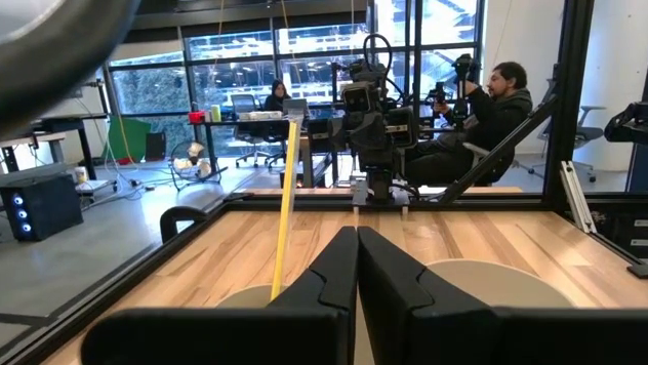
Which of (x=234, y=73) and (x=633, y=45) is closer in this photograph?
(x=633, y=45)

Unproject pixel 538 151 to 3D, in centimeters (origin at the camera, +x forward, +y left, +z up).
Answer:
(355.2, -233.2, 34.0)

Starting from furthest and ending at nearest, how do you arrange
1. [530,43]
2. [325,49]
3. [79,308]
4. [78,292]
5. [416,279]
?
[325,49] > [530,43] > [78,292] > [79,308] > [416,279]

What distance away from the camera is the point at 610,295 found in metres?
0.407

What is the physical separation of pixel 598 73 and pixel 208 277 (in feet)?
13.867

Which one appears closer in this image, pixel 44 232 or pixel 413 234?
pixel 413 234

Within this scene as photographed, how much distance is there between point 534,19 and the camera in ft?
11.237

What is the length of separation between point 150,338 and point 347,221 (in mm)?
670

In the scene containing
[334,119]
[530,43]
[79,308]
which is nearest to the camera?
[79,308]

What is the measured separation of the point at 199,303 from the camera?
0.442 m

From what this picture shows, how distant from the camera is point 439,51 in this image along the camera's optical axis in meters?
3.795

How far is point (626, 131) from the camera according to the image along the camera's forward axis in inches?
29.40

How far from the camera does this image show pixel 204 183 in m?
4.168

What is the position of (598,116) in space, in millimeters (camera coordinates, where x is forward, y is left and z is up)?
(3323, -2797, 675)

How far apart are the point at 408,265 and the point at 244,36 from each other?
4.781 metres

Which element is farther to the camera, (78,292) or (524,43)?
(524,43)

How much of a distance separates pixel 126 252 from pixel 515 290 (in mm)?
2904

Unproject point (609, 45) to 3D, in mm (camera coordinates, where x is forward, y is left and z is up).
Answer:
(3151, -2754, 1320)

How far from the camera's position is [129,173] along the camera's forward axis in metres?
4.686

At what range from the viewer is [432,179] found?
2273mm

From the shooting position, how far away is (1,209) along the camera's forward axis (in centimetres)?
309.0

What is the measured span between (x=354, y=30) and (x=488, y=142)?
260.4cm

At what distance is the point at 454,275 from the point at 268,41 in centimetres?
446.5
